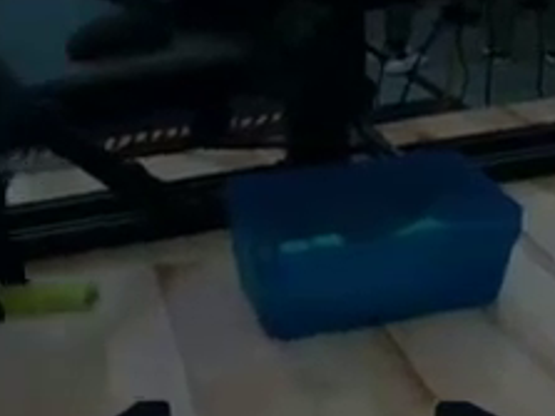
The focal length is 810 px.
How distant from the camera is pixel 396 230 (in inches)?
21.25

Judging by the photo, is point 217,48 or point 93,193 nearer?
point 93,193

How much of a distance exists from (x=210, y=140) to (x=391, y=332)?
417mm

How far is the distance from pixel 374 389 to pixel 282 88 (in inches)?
11.20

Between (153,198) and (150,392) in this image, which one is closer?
(150,392)

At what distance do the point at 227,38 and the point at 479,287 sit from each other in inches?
20.66

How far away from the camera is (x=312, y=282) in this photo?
0.52 metres

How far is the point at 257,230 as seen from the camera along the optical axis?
537 millimetres

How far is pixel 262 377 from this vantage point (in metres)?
0.49

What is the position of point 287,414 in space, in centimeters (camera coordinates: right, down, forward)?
(0.5, 12.0, 46.2)

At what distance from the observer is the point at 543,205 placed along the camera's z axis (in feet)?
2.29

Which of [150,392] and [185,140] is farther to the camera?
[185,140]

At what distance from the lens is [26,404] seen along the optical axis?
1.562 ft

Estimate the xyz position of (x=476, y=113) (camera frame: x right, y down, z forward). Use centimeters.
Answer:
(20.8, -9.7, 88.1)

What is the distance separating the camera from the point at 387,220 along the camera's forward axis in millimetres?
587

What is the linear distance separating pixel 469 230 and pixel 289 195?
0.425ft

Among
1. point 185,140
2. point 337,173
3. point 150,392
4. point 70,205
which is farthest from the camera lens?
point 185,140

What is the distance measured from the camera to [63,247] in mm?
650

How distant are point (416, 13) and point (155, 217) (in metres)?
0.51

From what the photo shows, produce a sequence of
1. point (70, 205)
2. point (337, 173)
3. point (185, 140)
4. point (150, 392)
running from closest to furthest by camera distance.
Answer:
1. point (150, 392)
2. point (337, 173)
3. point (70, 205)
4. point (185, 140)

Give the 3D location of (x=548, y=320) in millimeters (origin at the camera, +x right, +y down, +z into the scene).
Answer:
(179, 75, 541)

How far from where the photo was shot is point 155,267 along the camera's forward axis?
0.63 metres

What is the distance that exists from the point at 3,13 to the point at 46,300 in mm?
700
